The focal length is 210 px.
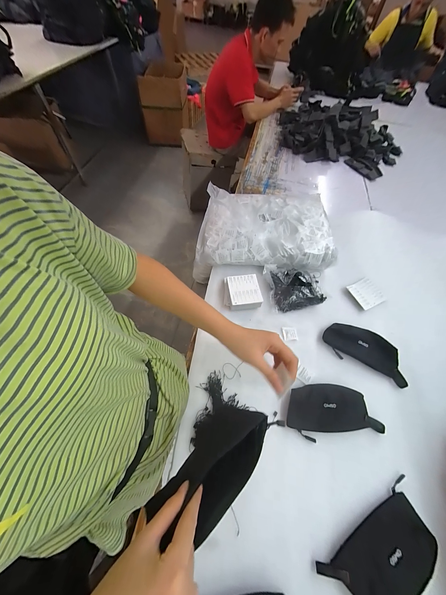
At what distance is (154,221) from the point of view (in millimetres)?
2171

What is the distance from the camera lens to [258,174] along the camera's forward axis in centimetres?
104.7

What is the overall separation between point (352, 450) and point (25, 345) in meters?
0.62

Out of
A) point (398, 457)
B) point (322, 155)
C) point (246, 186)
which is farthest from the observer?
point (322, 155)

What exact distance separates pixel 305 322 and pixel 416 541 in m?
0.45

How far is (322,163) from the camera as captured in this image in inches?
44.77

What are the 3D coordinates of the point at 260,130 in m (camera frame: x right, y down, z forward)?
(0.234, -1.033, 1.321)

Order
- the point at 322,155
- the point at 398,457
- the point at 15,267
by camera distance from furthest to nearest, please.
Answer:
the point at 322,155 → the point at 398,457 → the point at 15,267

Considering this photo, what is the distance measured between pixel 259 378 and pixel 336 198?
3.006 feet

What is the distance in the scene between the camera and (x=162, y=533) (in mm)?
200

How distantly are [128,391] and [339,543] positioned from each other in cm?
48.9

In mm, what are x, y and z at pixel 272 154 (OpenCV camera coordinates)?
(267, -773, 1156)

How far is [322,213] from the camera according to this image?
0.76 metres

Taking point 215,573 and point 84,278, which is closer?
point 84,278

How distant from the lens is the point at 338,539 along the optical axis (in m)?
0.40

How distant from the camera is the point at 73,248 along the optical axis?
0.23 meters

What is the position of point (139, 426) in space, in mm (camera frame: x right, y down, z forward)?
(-115, 178, 293)

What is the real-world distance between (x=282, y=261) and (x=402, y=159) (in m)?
1.19

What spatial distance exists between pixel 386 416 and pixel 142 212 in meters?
2.37

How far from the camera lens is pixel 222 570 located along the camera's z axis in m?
0.36

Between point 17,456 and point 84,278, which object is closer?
point 17,456

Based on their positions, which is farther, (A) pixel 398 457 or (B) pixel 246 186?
(B) pixel 246 186

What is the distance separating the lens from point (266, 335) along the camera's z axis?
32.6 centimetres
